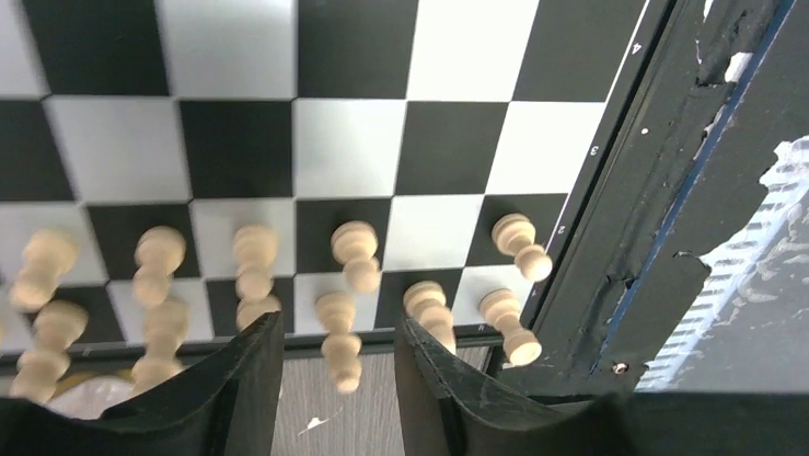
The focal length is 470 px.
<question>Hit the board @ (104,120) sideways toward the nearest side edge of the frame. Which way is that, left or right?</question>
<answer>Left</answer>
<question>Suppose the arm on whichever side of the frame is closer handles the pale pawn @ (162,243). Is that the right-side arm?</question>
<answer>No</answer>
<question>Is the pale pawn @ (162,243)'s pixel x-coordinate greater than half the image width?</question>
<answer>No</answer>
